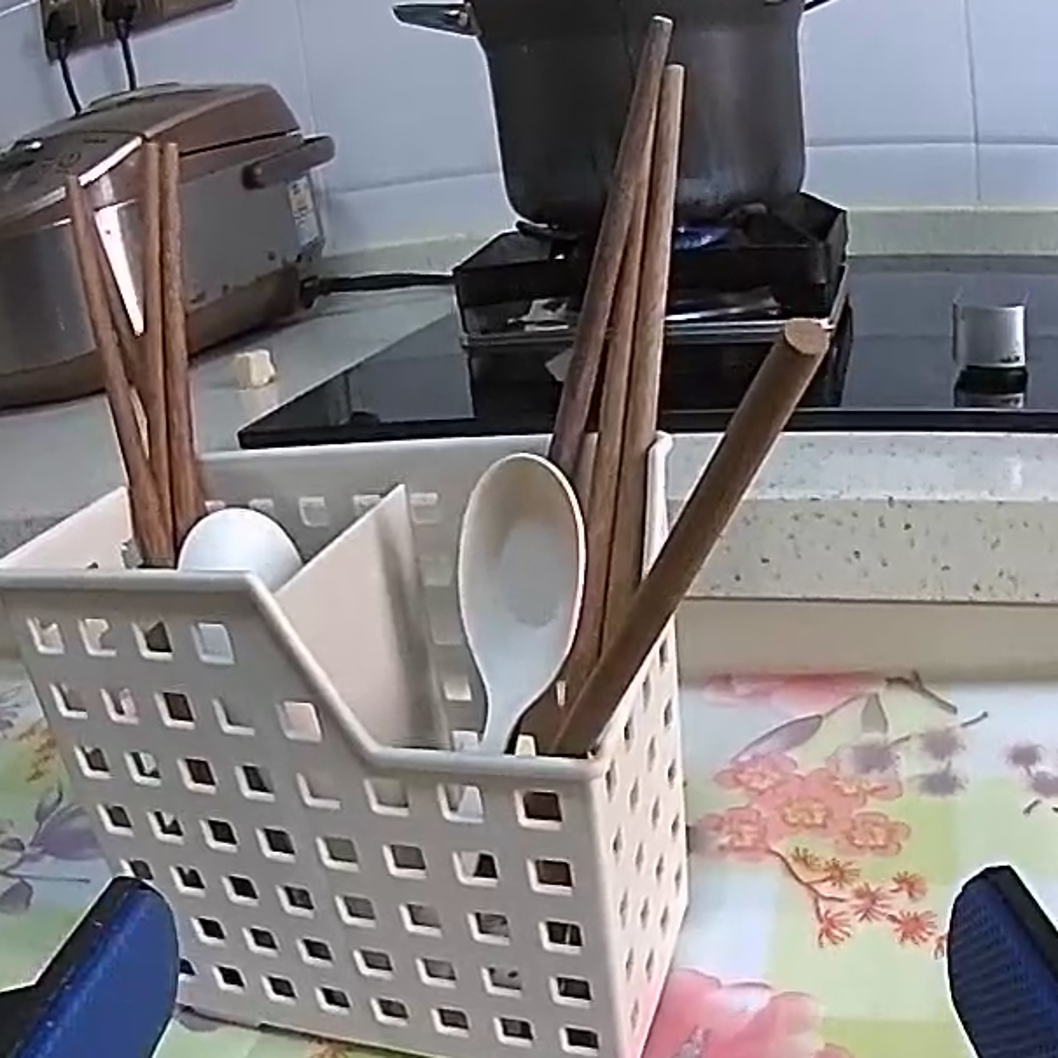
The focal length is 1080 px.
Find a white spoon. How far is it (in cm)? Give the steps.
Location: (525, 544)
Edges: (522, 455), (522, 716)
Span in the image = 716 - 455 = 261 px
Physical span ≈ 6.5 cm
Depth = focal length · physical span / span in the image = 1080 · 6.5 / 261 = 26.9 cm
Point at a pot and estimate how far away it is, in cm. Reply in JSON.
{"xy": [563, 23], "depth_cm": 52.1}
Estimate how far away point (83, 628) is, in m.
0.230
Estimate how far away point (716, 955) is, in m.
0.300
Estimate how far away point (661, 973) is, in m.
0.281
